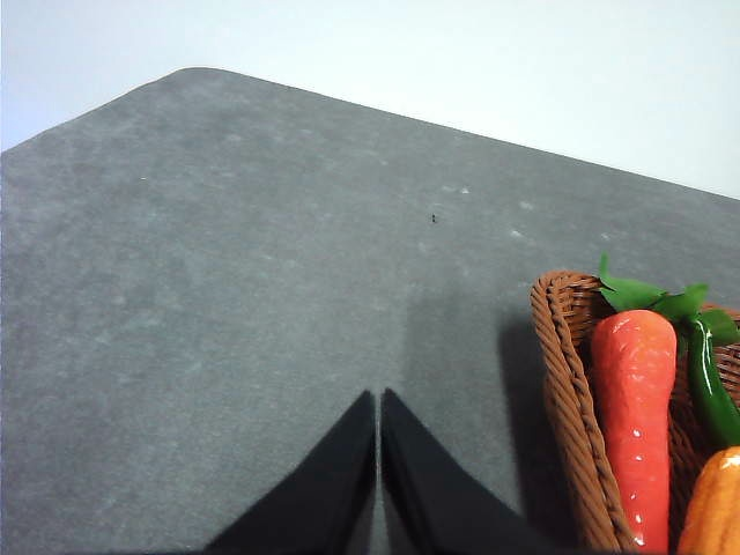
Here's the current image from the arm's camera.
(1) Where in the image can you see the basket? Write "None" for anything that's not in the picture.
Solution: (567, 383)
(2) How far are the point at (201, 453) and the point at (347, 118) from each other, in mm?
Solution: 515 millimeters.
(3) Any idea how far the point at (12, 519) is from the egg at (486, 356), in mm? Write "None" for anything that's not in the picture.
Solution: None
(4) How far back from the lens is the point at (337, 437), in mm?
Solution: 101 millimeters.
